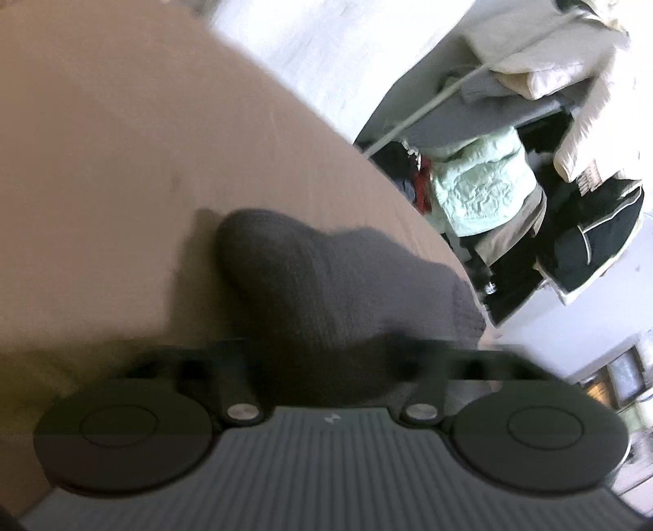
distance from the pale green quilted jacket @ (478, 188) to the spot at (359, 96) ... 65.5 centimetres.
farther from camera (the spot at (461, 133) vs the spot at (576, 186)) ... The spot at (576, 186).
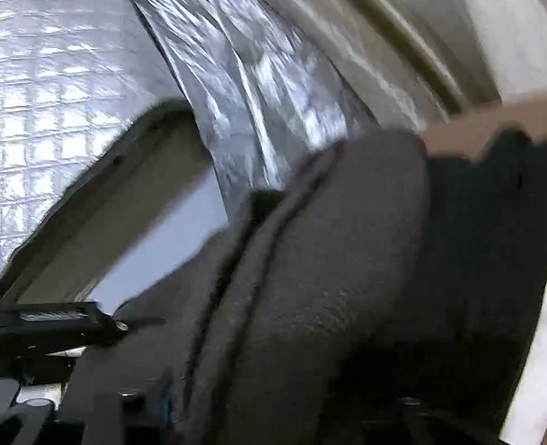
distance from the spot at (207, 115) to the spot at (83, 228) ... 37.5 centimetres.
